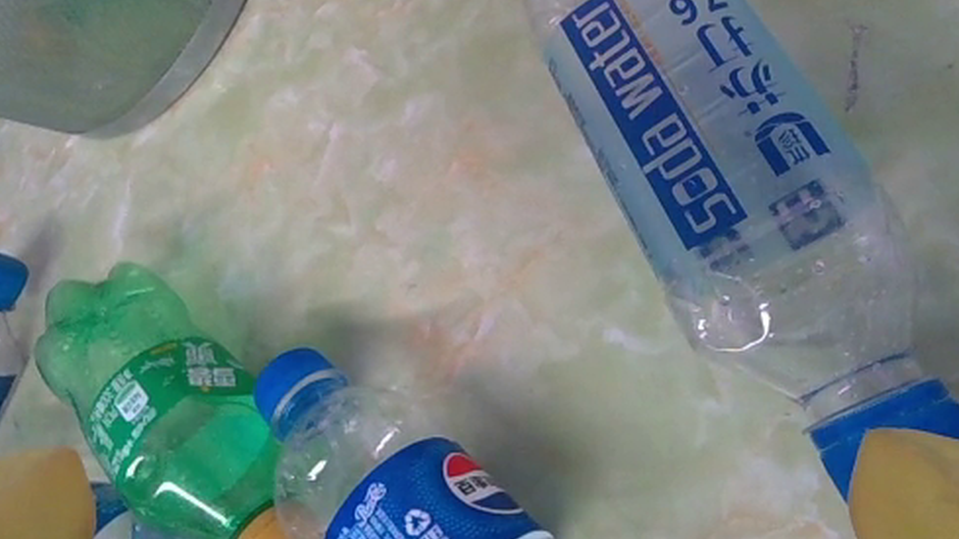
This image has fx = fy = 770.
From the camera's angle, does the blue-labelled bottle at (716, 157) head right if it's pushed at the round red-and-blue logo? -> no
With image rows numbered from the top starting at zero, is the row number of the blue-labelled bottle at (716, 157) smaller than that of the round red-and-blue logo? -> yes
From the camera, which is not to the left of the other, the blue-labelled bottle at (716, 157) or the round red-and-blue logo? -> the blue-labelled bottle
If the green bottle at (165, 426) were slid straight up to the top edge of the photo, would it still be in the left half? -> yes
